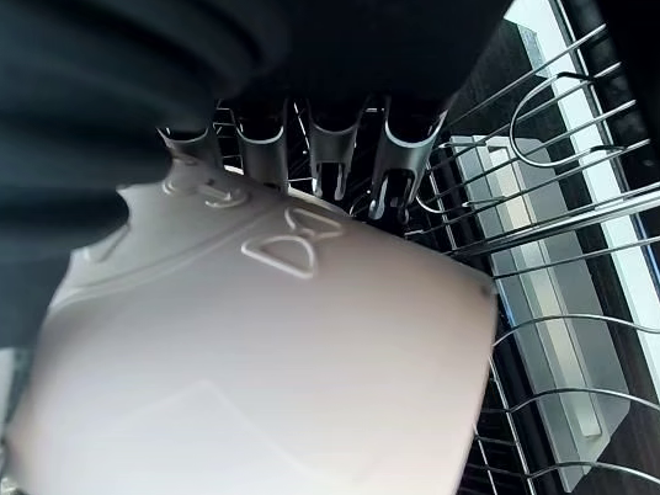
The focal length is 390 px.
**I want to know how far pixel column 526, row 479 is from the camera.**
approx. 274mm

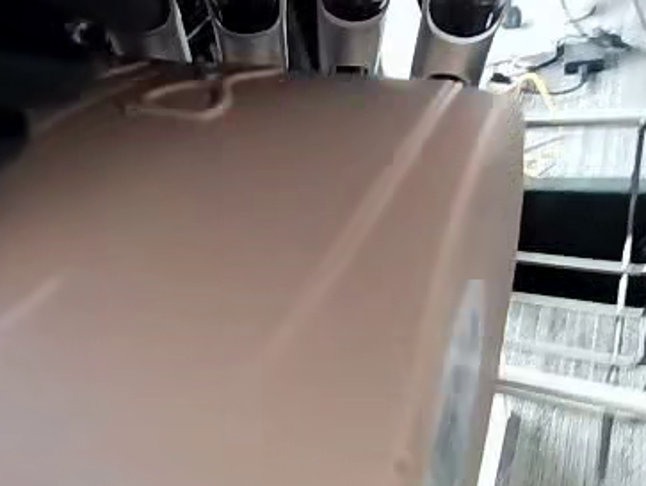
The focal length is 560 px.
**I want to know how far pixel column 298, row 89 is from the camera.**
approx. 77mm

